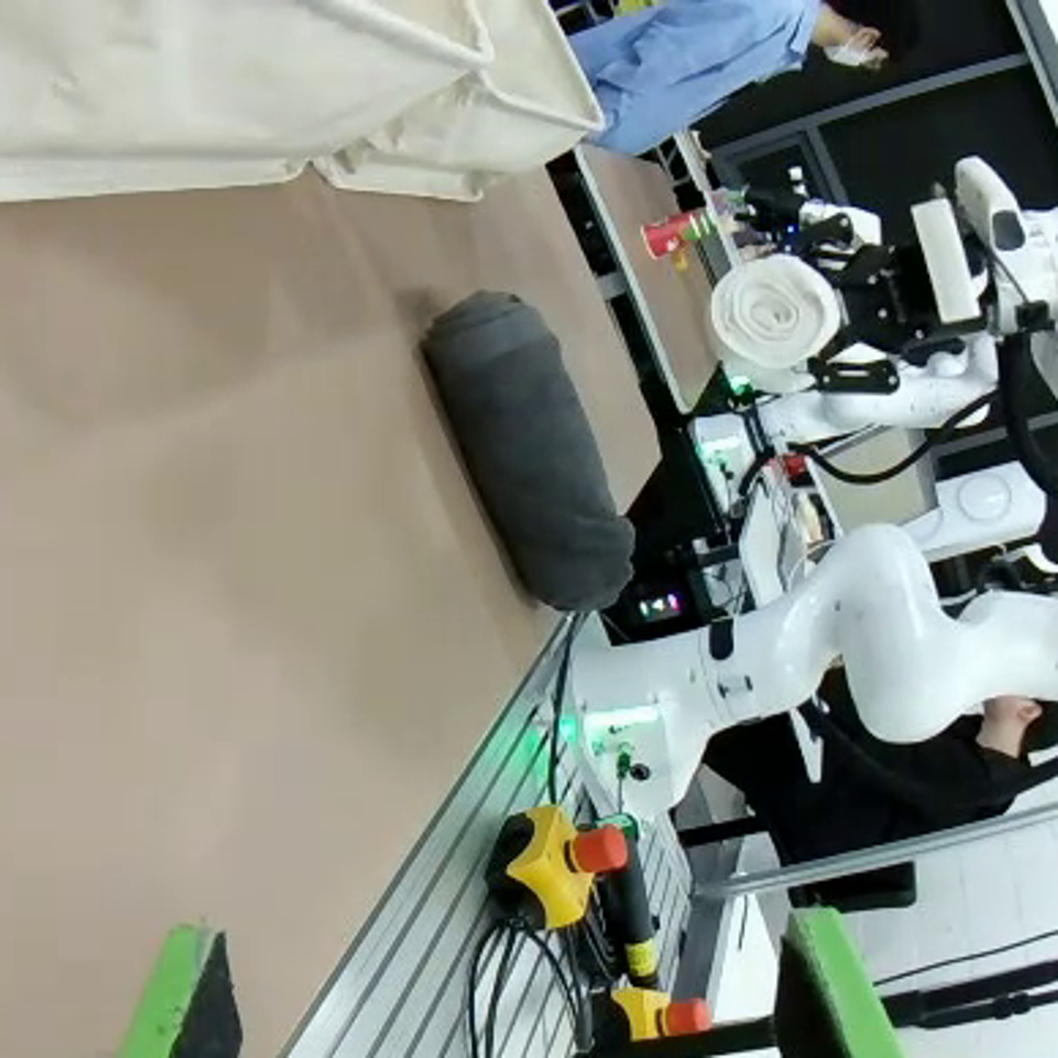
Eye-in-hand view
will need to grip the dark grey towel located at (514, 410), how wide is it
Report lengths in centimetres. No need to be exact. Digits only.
8

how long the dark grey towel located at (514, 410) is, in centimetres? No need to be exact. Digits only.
21

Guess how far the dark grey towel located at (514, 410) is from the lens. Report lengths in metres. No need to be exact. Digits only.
0.58

